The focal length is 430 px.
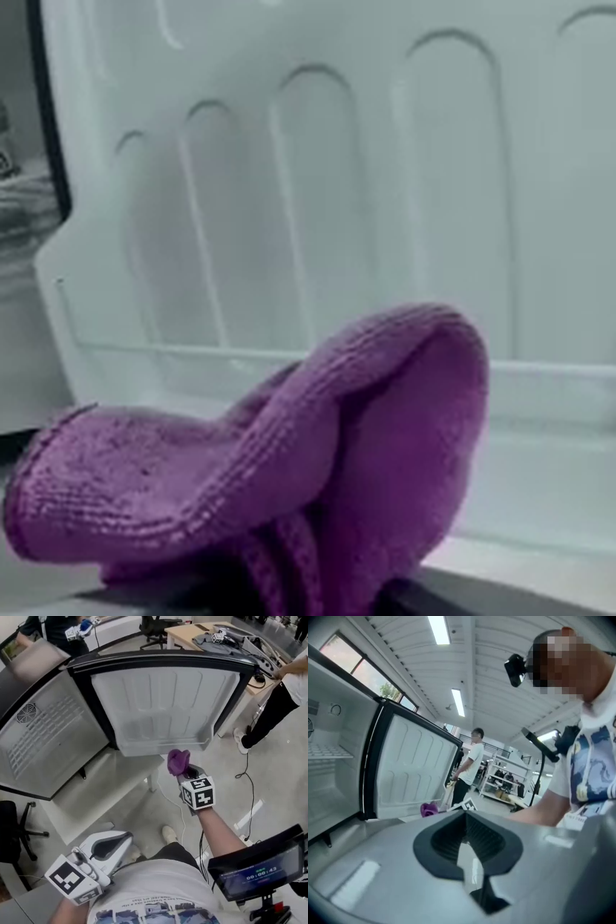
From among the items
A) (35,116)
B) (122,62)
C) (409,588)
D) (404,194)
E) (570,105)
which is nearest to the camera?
(409,588)

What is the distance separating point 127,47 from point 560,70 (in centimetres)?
21.4

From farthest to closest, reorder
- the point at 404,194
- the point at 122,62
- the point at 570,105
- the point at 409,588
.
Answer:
the point at 122,62, the point at 404,194, the point at 570,105, the point at 409,588

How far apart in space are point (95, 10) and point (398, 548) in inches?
12.06

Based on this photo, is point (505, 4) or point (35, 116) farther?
point (35, 116)

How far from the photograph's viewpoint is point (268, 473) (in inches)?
3.10

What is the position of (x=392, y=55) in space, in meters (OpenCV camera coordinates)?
(0.031, -0.094, 0.150)

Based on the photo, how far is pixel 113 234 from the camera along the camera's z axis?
9.89 inches

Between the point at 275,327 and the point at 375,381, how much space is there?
128 millimetres

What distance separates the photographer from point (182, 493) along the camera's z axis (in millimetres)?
76

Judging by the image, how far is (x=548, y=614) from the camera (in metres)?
0.062

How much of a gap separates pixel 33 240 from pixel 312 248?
477mm

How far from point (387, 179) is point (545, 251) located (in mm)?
65

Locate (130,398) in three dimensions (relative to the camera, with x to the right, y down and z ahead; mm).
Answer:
(-114, 57, 263)

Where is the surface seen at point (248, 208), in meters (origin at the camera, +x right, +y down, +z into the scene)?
(-0.028, -0.047, 0.203)

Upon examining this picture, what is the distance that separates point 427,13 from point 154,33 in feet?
0.473

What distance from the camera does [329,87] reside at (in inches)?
6.55

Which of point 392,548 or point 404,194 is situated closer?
point 392,548

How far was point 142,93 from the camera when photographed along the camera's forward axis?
21.9 cm

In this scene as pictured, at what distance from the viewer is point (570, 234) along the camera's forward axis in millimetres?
135

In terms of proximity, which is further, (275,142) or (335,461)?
(275,142)

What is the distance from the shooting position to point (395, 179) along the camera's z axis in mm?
163

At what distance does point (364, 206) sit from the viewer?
0.569ft
